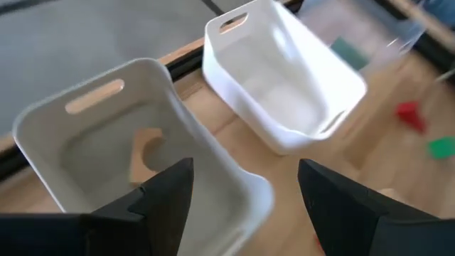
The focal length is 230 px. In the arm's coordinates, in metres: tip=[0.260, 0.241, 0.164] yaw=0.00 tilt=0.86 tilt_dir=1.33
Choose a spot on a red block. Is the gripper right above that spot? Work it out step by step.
Red block: at (407, 109)
Going straight down, the gripper lands at: (198, 216)
Gap right in the picture ≈ 0.361 m
Gap up in the picture ≈ 0.187 m
Picture right, in the arm's axes = (cos(yaw), sin(yaw)) = (cos(0.00), sin(0.00)) = (1.000, 0.000)
Picture up, in the arm's axes = (-sin(yaw), cos(yaw)) = (0.000, 1.000)
Move = gap right * picture right + gap up * picture up = 0.361 * (1.000, 0.000) + 0.187 * (0.000, 1.000) = (0.361, 0.187) m
New position = tip + move = (0.260, 0.241) + (0.361, 0.187) = (0.621, 0.428) m
Length of the move = sqrt(0.361^2 + 0.187^2) = 0.407 m
Lined up (within 0.02 m)? 0.407 >= 0.02, so no
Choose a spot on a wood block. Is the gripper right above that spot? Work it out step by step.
Wood block: at (149, 139)
Going straight down, the gripper lands at: (198, 216)
Gap right in the picture ≈ -0.063 m
Gap up in the picture ≈ 0.077 m
Picture right, in the arm's axes = (cos(yaw), sin(yaw)) = (cos(0.00), sin(0.00)) = (1.000, 0.000)
Picture up, in the arm's axes = (-sin(yaw), cos(yaw)) = (0.000, 1.000)
Move = gap right * picture right + gap up * picture up = -0.063 * (1.000, 0.000) + 0.077 * (0.000, 1.000) = (-0.063, 0.077) m
New position = tip + move = (0.260, 0.241) + (-0.063, 0.077) = (0.197, 0.318) m
Length of the move = sqrt((-0.063)^2 + 0.077^2) = 0.099 m
Lined up (within 0.02 m)? 0.099 >= 0.02, so no
